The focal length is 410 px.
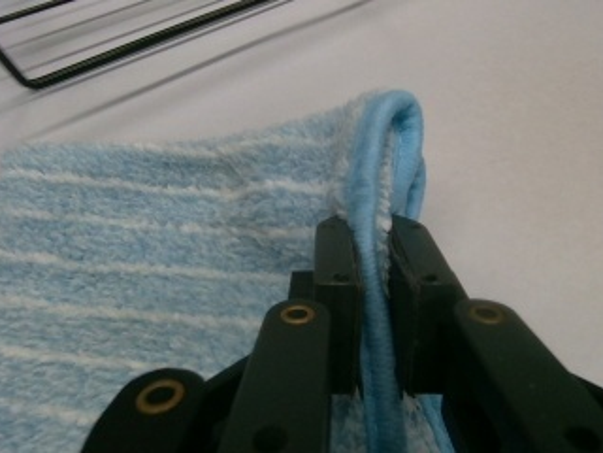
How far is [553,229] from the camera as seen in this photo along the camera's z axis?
164mm

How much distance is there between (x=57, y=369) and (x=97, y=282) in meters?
0.028

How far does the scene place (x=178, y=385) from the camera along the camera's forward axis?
57 millimetres

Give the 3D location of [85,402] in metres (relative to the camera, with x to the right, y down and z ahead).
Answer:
(-0.052, 0.043, 0.103)

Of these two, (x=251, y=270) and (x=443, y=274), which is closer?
(x=443, y=274)

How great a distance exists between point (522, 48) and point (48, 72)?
239 mm

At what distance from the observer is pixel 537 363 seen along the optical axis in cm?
5.5

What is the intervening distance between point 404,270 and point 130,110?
15.6 cm

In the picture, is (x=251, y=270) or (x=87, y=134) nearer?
(x=251, y=270)

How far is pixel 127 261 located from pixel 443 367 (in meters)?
0.101

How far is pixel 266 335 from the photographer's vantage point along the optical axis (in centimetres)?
6.4

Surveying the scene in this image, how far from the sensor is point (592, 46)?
21.4cm

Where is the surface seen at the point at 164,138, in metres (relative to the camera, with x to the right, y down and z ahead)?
(-0.059, -0.038, 0.180)

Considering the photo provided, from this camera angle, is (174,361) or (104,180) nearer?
(174,361)

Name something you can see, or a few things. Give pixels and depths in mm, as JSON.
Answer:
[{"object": "light blue striped terry cloth", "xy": [142, 274], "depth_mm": 130}]

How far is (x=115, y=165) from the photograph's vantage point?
151 millimetres

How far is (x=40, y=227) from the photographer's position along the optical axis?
0.470 feet

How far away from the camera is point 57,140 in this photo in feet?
0.588
